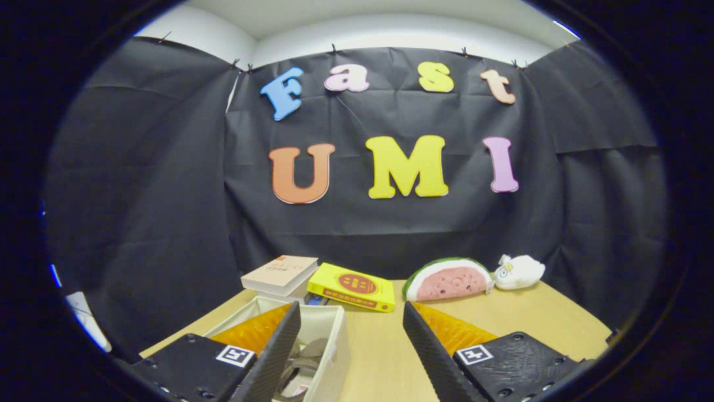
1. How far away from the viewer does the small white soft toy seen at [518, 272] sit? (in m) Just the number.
0.516
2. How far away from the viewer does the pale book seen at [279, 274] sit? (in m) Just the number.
0.624
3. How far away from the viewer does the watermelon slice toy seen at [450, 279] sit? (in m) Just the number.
0.561
